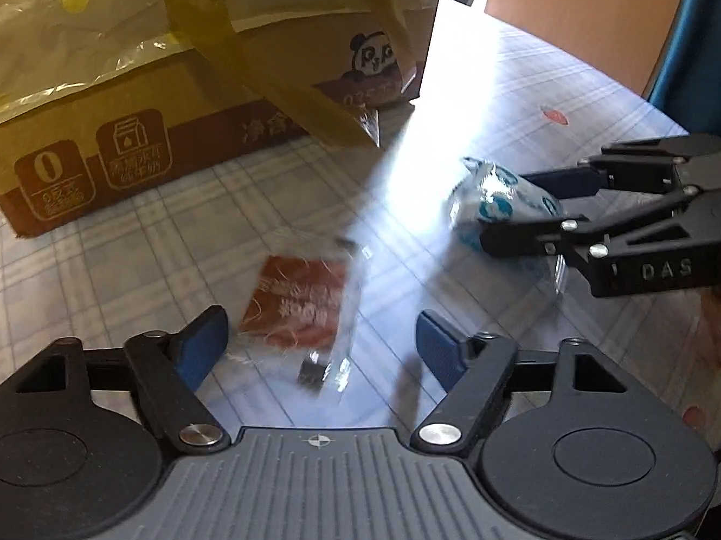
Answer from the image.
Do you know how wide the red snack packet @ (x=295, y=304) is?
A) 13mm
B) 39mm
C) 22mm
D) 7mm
B

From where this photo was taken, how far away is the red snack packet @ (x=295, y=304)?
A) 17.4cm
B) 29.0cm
A

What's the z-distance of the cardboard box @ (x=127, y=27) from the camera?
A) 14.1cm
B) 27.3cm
A

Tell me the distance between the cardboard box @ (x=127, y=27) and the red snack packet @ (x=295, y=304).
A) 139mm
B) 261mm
A

